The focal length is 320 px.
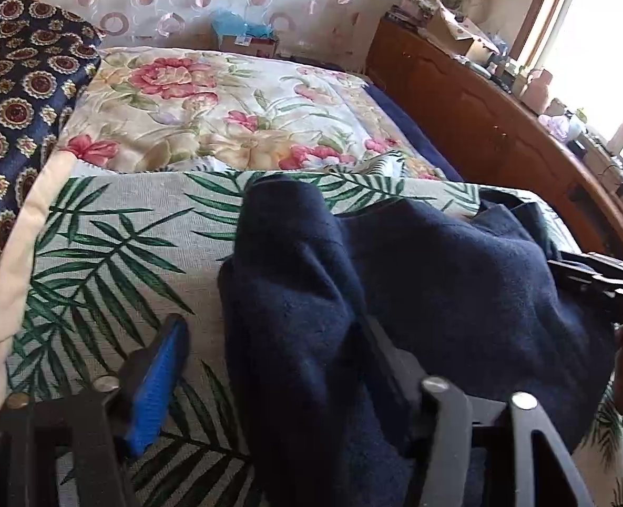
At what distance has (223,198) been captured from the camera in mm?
170

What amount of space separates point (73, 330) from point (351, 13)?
6.710 ft

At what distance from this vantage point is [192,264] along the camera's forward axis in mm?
140

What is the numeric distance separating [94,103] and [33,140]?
742mm

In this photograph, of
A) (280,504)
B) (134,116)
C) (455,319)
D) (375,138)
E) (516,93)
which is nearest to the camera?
(280,504)

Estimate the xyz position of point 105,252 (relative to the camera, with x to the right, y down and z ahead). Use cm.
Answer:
(-9.3, 0.0, 12.7)

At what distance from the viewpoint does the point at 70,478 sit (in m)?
0.07

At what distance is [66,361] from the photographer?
0.09m

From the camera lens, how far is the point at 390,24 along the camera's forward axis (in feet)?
5.15

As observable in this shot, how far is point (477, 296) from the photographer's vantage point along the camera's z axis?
0.14 metres

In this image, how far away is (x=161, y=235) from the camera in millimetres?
143

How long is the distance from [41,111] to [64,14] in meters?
0.08

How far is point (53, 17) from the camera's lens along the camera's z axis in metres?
0.09

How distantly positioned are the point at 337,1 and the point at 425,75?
652mm

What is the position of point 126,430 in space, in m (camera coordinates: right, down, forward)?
(-0.040, 0.041, 0.057)

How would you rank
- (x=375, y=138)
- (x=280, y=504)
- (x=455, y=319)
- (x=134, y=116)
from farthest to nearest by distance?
(x=375, y=138)
(x=134, y=116)
(x=455, y=319)
(x=280, y=504)

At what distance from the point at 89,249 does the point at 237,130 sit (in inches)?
24.55

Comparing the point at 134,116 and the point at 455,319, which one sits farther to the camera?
the point at 134,116

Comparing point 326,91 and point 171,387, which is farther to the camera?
point 326,91

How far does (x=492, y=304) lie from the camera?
13.5 cm

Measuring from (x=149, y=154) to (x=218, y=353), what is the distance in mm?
537

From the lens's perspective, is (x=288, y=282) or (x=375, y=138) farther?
(x=375, y=138)

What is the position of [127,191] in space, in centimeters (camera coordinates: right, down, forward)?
(-9.7, -3.3, 15.1)
